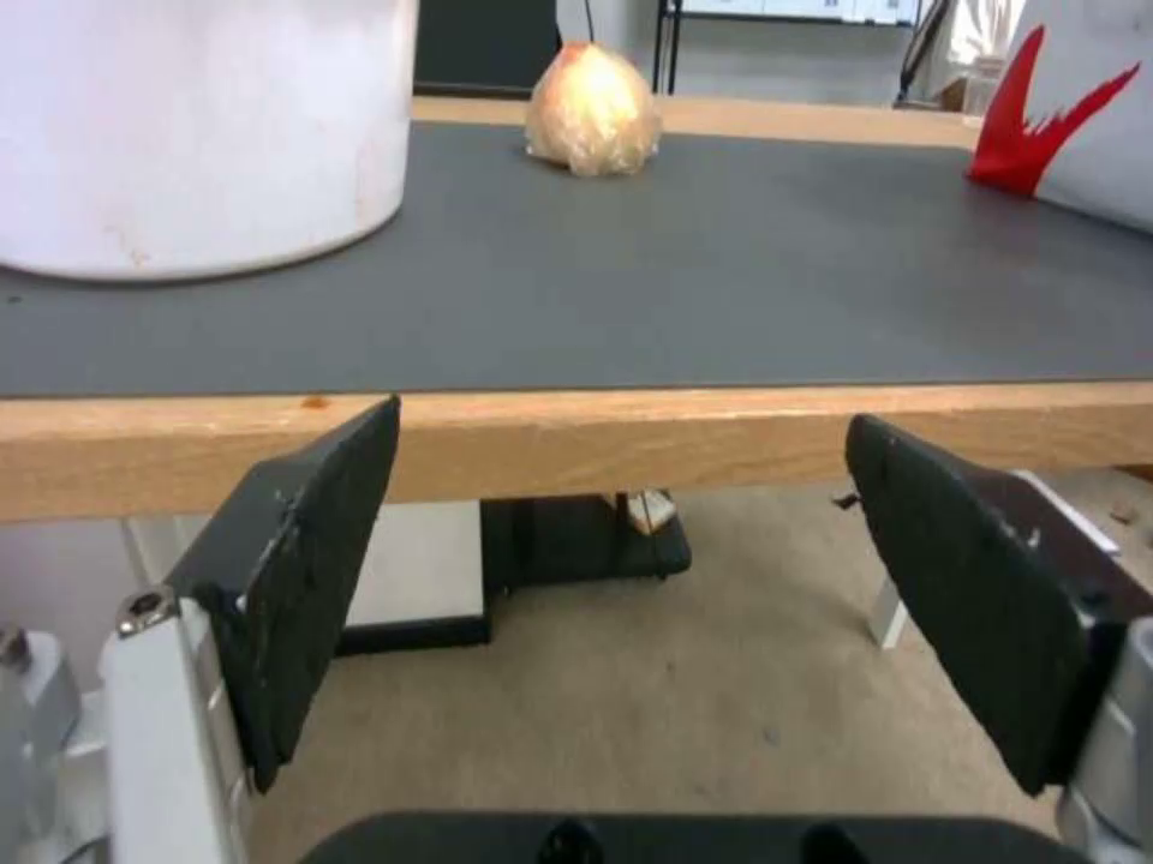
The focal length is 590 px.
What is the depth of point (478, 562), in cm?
111.1
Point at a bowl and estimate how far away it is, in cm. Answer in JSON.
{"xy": [205, 131], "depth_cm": 21.9}
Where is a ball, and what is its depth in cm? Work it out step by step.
Location: (592, 112)
Edge pixels: (534, 86), (659, 140)
Span in pixels = √((659 - 534)² + (140 - 86)²) = 136 px
Real span ≈ 9.3 cm
Depth = focal length × real span / span in pixels = 590 × 9.3 / 136 = 40.3 cm
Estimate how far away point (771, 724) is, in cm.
106.1
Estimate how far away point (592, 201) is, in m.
0.365
